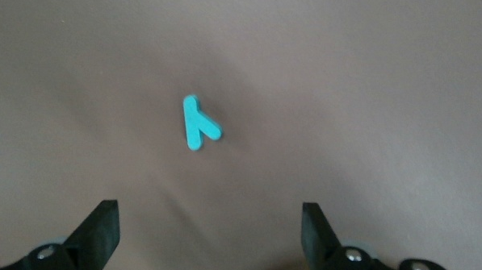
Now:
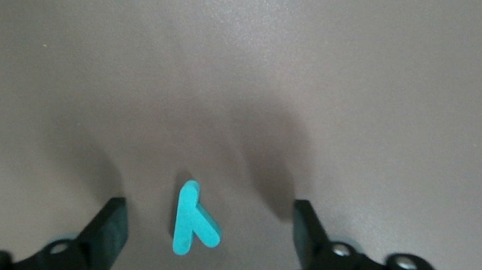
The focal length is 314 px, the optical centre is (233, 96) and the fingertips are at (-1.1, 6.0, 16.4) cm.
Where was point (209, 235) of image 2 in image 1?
[211, 130]
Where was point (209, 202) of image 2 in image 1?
[208, 107]
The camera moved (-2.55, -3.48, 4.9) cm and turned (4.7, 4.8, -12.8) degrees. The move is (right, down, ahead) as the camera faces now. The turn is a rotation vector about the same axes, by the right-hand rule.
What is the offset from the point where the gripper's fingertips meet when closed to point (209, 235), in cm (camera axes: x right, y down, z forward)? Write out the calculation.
In image 1: (211, 130)
Lens distortion: small
Corrected for the turn = (211, 130) rotated by (-4.7, -4.8, 12.8) degrees = (174, 148)
Disparity in y = 148 - 235 = -87 px
Pixels from centre = 148 - 96 = 52 px
Depth = (focal length * move down - pixels from centre * move ahead) / disparity = (314 * (-3.48) - 52 * 4.9) / (-87) = (-1092.72 - 254.8) / (-87) = -1347.52 / (-87) = 15.5 cm
Right of the camera = (x - centre x) * depth / focal length = (209 - 233) * 15.5 / 314 = -1.2 cm
Down from the camera = (y - centre y) * depth / focal length = (235 - 96) * 15.5 / 314 = 6.9 cm
Offset = (right, down, depth) - fingertips = (-1.2, 6.9, 15.5) - (-1.1, 6.0, 16.4) = (-0.1, 0.9, -0.9) cm
Would closing now pinch that exact spot? yes
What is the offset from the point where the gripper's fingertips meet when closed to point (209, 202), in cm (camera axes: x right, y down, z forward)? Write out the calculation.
In image 1: (208, 107)
Lens distortion: small
Corrected for the turn = (208, 107) rotated by (-4.7, -4.8, 12.8) degrees = (177, 124)
Disparity in y = 124 - 202 = -78 px
Pixels from centre = 124 - 96 = 28 px
Depth = (focal length * move down - pixels from centre * move ahead) / disparity = (314 * (-3.48) - 28 * 4.9) / (-78) = (-1092.72 - 137.2) / (-78) = -1229.92 / (-78) = 15.8 cm
Right of the camera = (x - centre x) * depth / focal length = (209 - 233) * 15.8 / 314 = -1.2 cm
Down from the camera = (y - centre y) * depth / focal length = (202 - 96) * 15.8 / 314 = 5.3 cm
Offset = (right, down, depth) - fingertips = (-1.2, 5.3, 15.8) - (-1.1, 6.0, 16.4) = (-0.1, -0.7, -0.6) cm
Would closing now pinch that exact spot? yes
